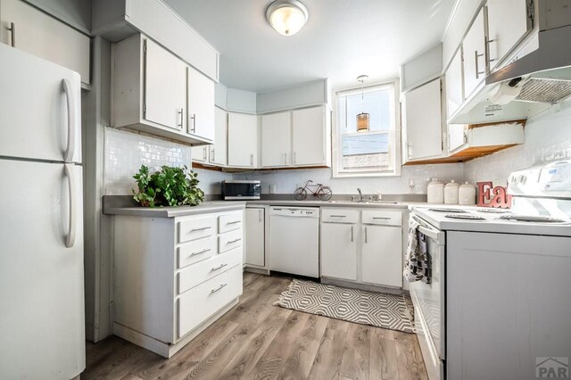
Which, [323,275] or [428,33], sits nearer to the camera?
[428,33]

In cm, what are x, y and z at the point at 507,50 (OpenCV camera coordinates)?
(111, -70, 115)

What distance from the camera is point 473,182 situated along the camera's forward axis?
2.39 m

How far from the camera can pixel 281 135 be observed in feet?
10.9

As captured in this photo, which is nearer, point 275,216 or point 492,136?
point 492,136

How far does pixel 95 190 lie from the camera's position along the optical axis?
169 cm

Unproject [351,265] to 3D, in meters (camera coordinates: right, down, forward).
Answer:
(0.75, 0.85, 2.59)

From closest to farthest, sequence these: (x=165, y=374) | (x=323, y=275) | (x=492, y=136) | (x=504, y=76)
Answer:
(x=504, y=76) → (x=165, y=374) → (x=492, y=136) → (x=323, y=275)

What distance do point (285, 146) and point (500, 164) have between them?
7.57 feet

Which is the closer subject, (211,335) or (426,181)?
(211,335)

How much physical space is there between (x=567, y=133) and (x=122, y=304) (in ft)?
9.64

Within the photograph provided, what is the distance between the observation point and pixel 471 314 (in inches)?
38.9

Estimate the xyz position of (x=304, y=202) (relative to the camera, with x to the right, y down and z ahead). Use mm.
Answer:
(239, 150, 2855)

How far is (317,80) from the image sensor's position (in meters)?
3.09

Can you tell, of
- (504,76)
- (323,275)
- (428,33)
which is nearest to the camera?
(504,76)

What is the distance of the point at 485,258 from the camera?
0.98 m

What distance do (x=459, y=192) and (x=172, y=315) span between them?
274 centimetres

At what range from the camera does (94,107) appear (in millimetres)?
1709

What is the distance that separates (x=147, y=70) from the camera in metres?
1.76

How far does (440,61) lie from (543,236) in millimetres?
2095

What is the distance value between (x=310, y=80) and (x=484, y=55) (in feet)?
6.70

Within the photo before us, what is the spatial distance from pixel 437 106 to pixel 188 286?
278cm

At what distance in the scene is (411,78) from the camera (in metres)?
2.56
